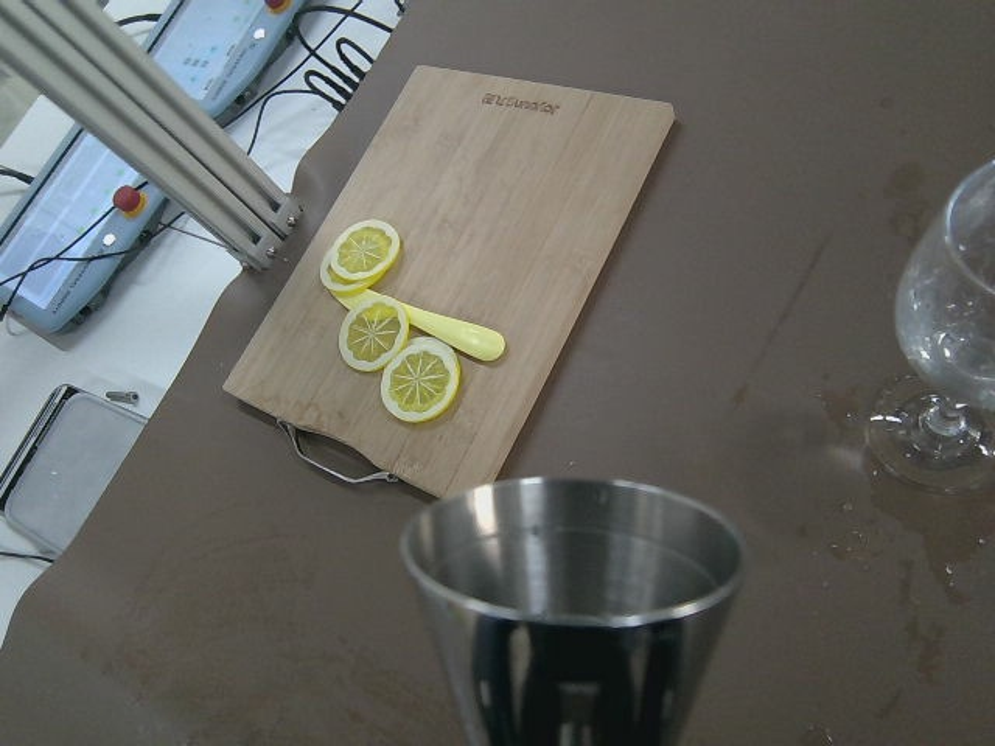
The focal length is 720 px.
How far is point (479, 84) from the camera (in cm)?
60.1
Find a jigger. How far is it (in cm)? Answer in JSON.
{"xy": [576, 597], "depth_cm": 21.9}
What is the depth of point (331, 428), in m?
0.51
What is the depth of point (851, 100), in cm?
49.8
